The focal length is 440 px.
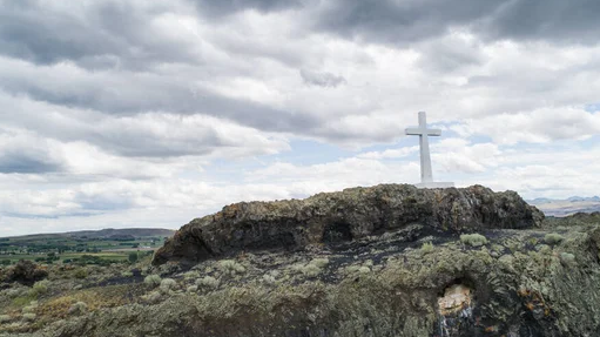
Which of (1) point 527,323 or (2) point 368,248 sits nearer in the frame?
(1) point 527,323

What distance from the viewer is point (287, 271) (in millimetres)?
18188

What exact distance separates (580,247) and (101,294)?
19.7 m

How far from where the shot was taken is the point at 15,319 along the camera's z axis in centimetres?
1544

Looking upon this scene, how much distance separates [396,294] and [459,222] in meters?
8.48

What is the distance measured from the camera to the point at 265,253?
21396 millimetres

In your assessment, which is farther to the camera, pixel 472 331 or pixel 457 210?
pixel 457 210

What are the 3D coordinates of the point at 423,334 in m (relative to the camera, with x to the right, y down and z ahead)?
(4.17, 5.62, 15.05)

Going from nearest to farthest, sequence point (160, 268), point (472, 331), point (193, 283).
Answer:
point (472, 331), point (193, 283), point (160, 268)

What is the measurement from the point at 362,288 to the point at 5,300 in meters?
14.7

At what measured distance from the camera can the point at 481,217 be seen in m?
24.1

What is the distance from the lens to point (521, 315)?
15276mm

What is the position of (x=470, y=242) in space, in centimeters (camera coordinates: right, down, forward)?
(744, 325, 1943)

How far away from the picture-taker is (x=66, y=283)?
2035cm

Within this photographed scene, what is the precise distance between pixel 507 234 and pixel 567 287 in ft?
17.4

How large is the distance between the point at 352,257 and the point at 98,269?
45.8 ft

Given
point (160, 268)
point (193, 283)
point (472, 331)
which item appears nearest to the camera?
point (472, 331)

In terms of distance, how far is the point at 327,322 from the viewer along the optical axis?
51.4ft

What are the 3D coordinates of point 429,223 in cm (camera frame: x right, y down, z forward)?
(652, 280, 2240)

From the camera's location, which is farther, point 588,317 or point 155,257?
point 155,257

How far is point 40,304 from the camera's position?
54.9 ft

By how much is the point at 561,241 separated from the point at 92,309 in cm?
1923

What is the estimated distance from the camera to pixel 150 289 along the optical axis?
1795 centimetres
